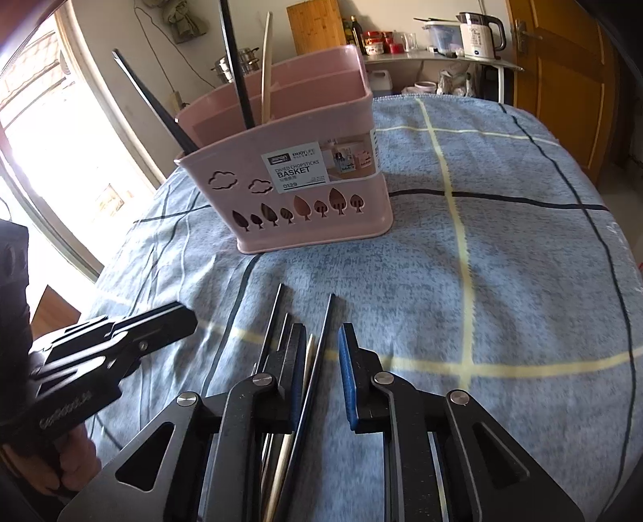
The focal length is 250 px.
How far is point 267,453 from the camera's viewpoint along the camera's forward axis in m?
0.118

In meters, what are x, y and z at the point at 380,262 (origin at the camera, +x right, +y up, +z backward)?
(0.044, 0.006, -0.176)

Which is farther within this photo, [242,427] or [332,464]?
[332,464]

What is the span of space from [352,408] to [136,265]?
353 millimetres

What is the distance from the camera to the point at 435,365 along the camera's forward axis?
12.3 centimetres

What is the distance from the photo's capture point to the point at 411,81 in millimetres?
1063

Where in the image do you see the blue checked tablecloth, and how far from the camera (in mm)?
(502, 281), 134 mm

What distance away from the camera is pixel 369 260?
18.0 centimetres

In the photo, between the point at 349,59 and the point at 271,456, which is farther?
the point at 349,59

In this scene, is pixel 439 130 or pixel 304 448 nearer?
pixel 304 448

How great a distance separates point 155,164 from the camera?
109.4 cm

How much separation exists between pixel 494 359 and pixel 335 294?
0.378 ft

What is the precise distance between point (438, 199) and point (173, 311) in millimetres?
220

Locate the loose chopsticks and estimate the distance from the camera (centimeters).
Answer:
(320, 342), 15.3 centimeters

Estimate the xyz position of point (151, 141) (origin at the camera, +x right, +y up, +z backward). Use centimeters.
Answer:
(-95.4, 72.6, -102.3)

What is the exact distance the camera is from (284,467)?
0.359 feet

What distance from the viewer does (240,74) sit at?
101mm

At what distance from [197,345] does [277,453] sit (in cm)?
10.8

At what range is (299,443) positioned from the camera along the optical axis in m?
0.118
